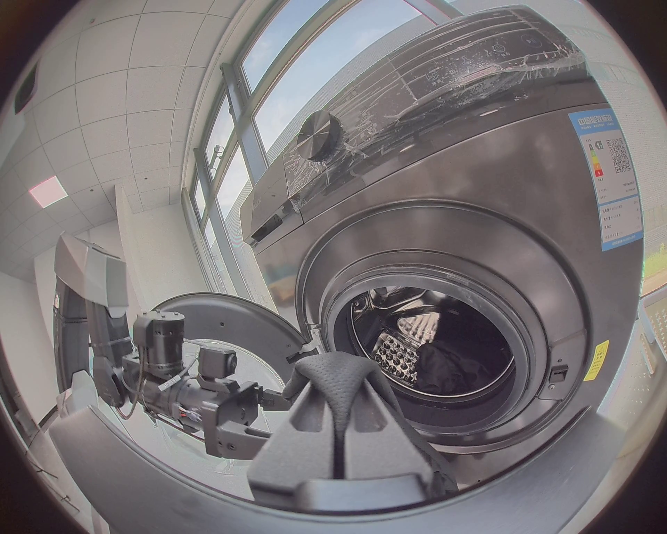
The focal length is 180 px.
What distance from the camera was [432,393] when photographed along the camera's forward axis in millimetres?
300

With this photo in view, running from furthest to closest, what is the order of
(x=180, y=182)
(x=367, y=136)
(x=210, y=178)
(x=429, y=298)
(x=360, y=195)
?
(x=180, y=182) → (x=210, y=178) → (x=429, y=298) → (x=360, y=195) → (x=367, y=136)

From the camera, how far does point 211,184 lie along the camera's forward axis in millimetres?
2187

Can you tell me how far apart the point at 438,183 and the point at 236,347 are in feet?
1.263

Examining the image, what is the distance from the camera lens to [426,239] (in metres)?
0.162

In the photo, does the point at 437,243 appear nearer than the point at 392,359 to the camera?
Yes

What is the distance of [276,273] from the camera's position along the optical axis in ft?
1.167

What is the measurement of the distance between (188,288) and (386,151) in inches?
157.87

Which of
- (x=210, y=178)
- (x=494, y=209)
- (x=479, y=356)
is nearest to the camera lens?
(x=494, y=209)

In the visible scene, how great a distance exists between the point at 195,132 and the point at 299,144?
124.56 inches

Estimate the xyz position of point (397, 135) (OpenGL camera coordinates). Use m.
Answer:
(0.056, 0.115, -0.132)

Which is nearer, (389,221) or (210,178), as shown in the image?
(389,221)

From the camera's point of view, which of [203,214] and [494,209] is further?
[203,214]

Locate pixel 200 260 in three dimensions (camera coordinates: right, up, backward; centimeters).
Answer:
(-265.6, 11.2, -309.5)

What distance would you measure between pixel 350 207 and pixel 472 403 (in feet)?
1.268

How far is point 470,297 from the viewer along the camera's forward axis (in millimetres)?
147

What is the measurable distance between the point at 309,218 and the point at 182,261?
13.122 feet

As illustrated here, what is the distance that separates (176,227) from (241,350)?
4.196 metres

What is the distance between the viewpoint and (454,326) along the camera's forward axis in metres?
0.396

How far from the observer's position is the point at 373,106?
0.442 ft

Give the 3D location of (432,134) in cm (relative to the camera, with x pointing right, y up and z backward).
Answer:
(8.2, 10.9, -11.7)

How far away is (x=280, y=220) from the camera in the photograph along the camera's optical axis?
28.3cm

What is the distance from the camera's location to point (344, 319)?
341 mm
